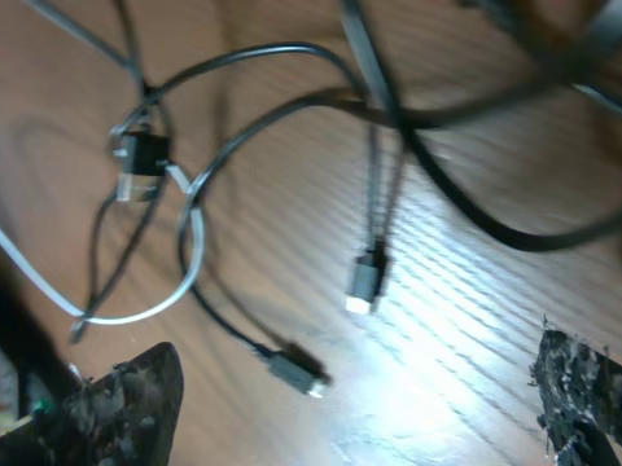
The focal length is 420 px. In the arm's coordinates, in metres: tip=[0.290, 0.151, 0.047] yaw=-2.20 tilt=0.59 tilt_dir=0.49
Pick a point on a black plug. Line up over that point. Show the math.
Black plug: at (369, 267)
Spot straight below the gripper: (439, 303)
Offset right in the picture ≈ -0.025 m
Offset up in the picture ≈ 0.010 m
Picture right, in the arm's axes = (cos(yaw), sin(yaw)) = (cos(-2.20), sin(-2.20)) = (-0.589, -0.808)
Picture up, in the arm's axes = (-sin(yaw), cos(yaw)) = (0.808, -0.589)
Move = offset right · picture right + offset up · picture up = -0.025 · (-0.589, -0.808) + 0.010 · (0.808, -0.589) = (0.023, 0.014) m
Goal = tip + move = (0.290, 0.151) + (0.023, 0.014) = (0.313, 0.165) m
Distance to move = √(0.023² + 0.014²) = 0.027 m
Lined up already (within 0.02 m)? 0.027 ≥ 0.02, so no
